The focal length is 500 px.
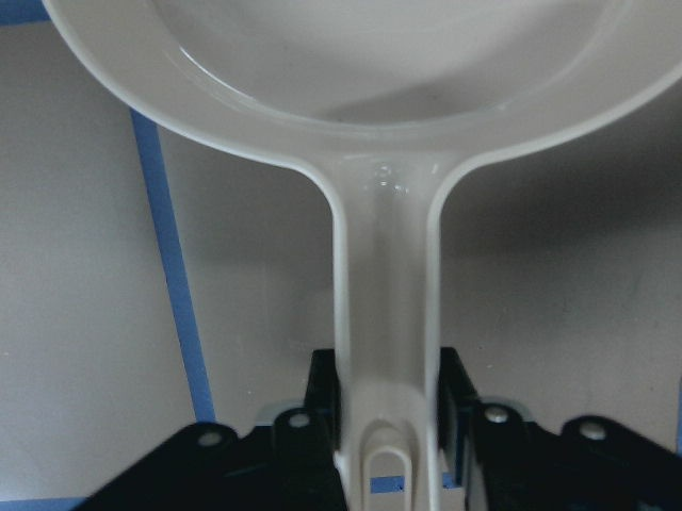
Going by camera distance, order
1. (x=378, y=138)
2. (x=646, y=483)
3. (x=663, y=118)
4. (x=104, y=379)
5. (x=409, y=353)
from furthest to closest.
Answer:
(x=104, y=379)
(x=663, y=118)
(x=378, y=138)
(x=409, y=353)
(x=646, y=483)

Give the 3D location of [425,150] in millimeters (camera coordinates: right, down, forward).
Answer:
(24, -33, 159)

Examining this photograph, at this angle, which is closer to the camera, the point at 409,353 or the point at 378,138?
the point at 409,353

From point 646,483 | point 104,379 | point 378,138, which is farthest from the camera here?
point 104,379

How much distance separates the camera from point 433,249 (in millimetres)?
147

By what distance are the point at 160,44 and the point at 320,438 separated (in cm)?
15.1

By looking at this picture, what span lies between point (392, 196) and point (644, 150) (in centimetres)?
13.2

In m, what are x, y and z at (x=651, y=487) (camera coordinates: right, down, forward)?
(0.053, 0.041, 0.088)

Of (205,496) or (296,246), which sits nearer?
(205,496)

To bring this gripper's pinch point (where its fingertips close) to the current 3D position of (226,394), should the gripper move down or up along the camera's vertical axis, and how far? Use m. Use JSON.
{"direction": "down", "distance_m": 0.031}

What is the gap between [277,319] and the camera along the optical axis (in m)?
0.24

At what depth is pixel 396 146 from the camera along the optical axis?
0.17 meters

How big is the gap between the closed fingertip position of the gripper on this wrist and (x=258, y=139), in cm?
8.6

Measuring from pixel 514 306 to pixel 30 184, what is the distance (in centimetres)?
22.5

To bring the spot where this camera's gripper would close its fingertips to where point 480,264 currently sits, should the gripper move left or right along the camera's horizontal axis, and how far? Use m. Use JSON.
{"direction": "right", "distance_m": 0.049}

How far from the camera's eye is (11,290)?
0.23m

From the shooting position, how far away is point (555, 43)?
0.19 meters

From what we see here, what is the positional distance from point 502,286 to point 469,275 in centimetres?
1.7

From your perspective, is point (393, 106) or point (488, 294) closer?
point (393, 106)

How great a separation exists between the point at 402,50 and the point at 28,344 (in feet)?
0.71

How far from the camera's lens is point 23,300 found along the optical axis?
232mm

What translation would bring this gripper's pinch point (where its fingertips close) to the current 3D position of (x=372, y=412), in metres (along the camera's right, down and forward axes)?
(-0.004, 0.010, -0.006)

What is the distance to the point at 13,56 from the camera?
0.20 metres

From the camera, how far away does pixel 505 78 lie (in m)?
0.19

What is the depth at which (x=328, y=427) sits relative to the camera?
11.8 centimetres

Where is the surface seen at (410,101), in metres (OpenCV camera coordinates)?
(0.024, -0.060, 0.195)

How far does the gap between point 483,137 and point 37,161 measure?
0.19 m
